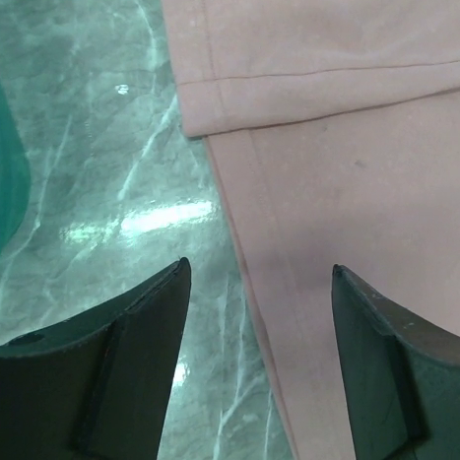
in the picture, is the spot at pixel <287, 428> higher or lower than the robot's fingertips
lower

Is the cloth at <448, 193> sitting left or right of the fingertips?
right

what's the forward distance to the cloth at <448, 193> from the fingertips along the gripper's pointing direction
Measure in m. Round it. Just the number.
0.10

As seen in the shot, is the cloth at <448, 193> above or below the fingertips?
above

